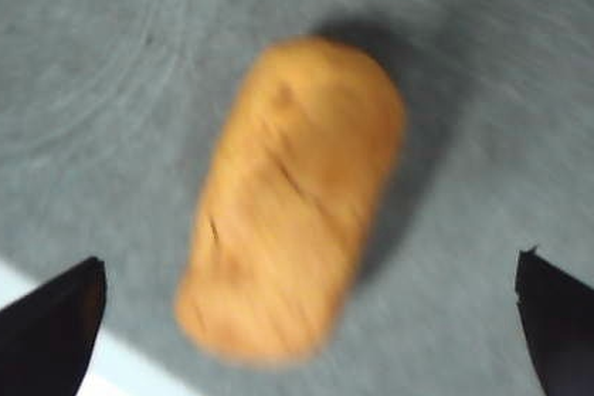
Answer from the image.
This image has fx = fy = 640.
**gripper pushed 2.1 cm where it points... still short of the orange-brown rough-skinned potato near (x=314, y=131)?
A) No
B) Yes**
B)

